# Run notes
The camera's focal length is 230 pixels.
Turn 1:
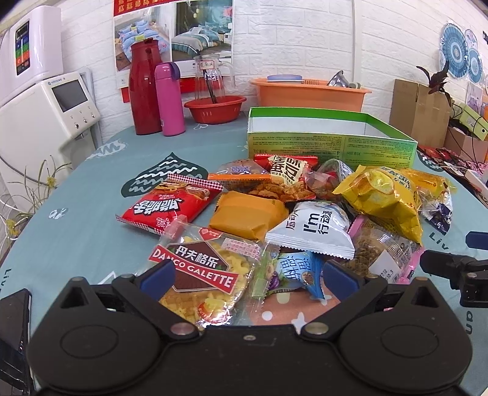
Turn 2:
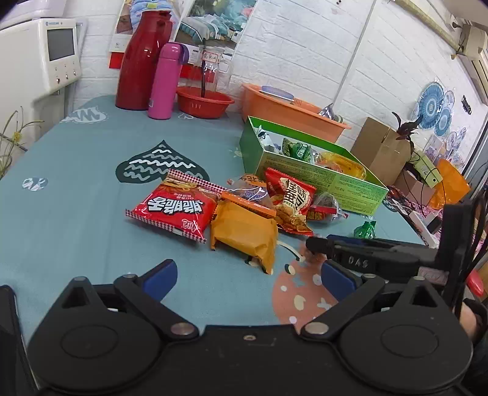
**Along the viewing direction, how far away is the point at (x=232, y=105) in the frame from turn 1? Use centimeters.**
It's roughly 58.1 cm from the lens.

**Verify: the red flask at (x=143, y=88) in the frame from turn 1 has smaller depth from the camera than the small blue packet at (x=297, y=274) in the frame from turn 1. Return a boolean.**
False

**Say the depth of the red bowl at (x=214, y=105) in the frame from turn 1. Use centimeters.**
55.0 cm.

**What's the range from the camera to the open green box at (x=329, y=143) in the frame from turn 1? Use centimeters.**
About 29.5 cm from the camera.

